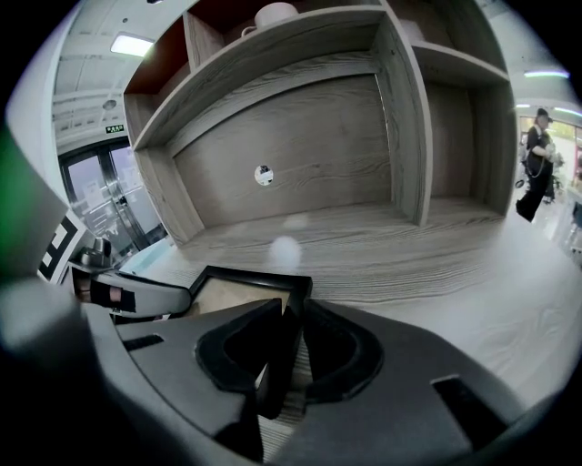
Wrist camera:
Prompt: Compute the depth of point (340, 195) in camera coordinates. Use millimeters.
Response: about 308 millimeters

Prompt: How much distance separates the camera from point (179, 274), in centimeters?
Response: about 23.9 centimeters

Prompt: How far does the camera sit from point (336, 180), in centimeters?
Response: about 29.5 centimeters

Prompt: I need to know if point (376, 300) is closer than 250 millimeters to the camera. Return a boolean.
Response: true

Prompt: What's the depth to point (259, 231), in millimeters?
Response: about 313 millimeters

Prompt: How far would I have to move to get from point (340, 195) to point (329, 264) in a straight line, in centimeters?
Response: about 20.0 centimeters

